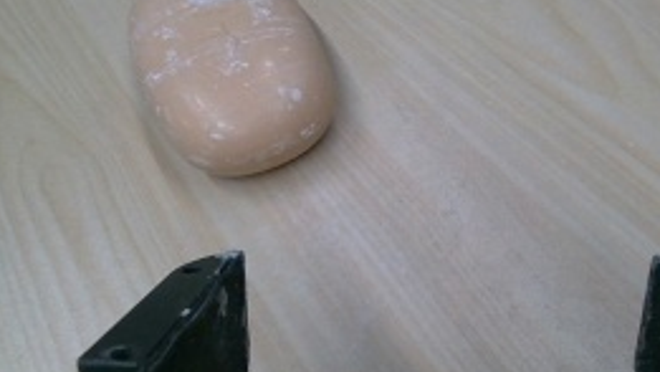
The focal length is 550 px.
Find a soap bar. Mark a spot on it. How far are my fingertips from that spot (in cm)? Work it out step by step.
Where the fingertips would meet: pixel (432, 274), depth ~ 11.2 cm
Soap bar: pixel (231, 62), depth ~ 16.2 cm
Ahead = object depth - fingertip depth = 16.2 - 11.2 = 5.0 cm
Right of the fingertips ~ -5.5 cm
Down from the fingertips ~ -6.0 cm
Straight-line distance = sqrt(ahead**2 + right**2 + down**2) = sqrt(5.0**2 + (-5.5)**2 + (-6.0)**2) = 9.6 cm
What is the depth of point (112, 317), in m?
0.156
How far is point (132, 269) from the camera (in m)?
0.162
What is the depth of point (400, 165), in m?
0.174
